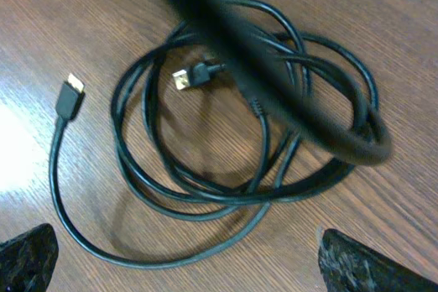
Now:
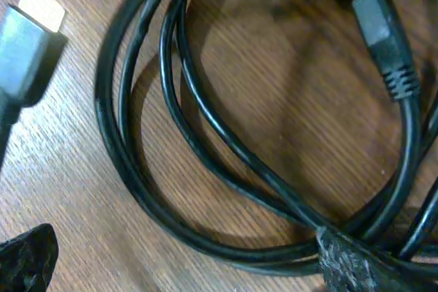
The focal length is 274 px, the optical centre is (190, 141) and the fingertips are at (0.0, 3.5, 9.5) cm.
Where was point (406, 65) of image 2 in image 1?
[257, 99]
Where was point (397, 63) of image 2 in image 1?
[253, 98]
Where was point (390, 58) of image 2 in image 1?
[250, 96]
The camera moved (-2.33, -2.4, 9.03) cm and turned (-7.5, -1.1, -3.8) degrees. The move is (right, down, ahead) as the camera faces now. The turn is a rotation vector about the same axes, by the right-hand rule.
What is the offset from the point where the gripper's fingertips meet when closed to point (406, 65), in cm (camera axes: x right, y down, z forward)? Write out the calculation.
Match in image 1: (257, 99)
Lens distortion: small
With the camera's turn undone = (257, 99) rotated by (7.5, 1.1, 3.8) degrees = (269, 66)
Disparity in x = 269 - 406 = -137 px
Pixels from centre = 269 - 190 = 79 px
Depth = (focal length * move right - pixels from centre * move ahead) / disparity = (274 * (-2.33) - 79 * 9.03) / (-137) = (-638.42 - 713.37) / (-137) = -1351.79 / (-137) = 9.9 cm
Right of the camera ~ 7.9 cm
Down from the camera ~ -2.8 cm
Offset = (right, down, depth) - fingertips = (7.9, -2.8, 9.9) - (0.0, 3.5, 9.5) = (7.9, -6.3, 0.4) cm
Between the fingers? no
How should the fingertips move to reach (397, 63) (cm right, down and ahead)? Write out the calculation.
Match in image 1: (253, 98)
Lens distortion: small
With the camera's turn undone = (253, 98) rotated by (7.5, 1.1, 3.8) degrees = (265, 65)
Disparity in x = 265 - 397 = -132 px
Pixels from centre = 265 - 190 = 75 px
Depth = (focal length * move right - pixels from centre * move ahead) / disparity = (274 * (-2.33) - 75 * 9.03) / (-132) = (-638.42 - 677.25) / (-132) = -1315.67 / (-132) = 10.0 cm
Right of the camera ~ 7.7 cm
Down from the camera ~ -2.9 cm
Offset = (right, down, depth) - fingertips = (7.7, -2.9, 10.0) - (0.0, 3.5, 9.5) = (7.7, -6.4, 0.5) cm
Between the fingers? no
